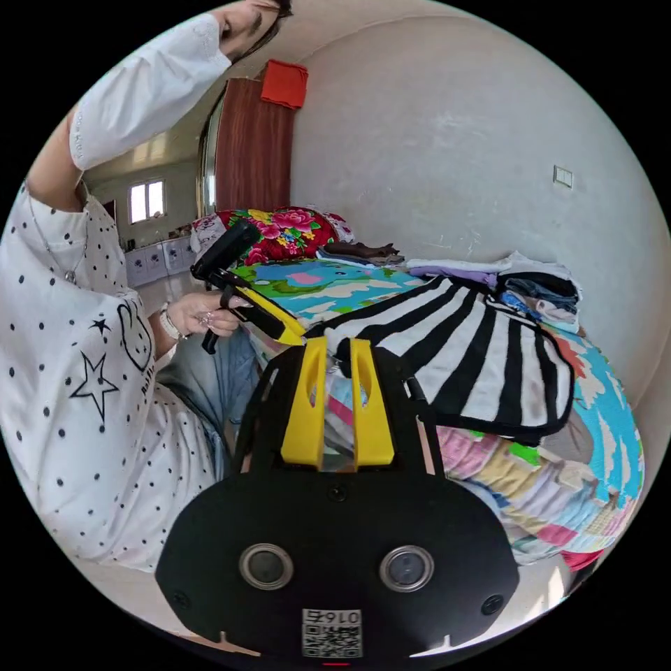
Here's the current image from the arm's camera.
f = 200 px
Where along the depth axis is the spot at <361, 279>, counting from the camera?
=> 0.694 m.
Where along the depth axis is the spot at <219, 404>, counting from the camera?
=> 0.435 m.
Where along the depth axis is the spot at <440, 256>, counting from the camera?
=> 0.969 m.
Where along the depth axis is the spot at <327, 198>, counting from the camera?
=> 1.323 m.
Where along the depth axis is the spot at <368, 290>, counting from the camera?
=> 0.573 m.
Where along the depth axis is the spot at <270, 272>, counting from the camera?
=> 0.748 m.
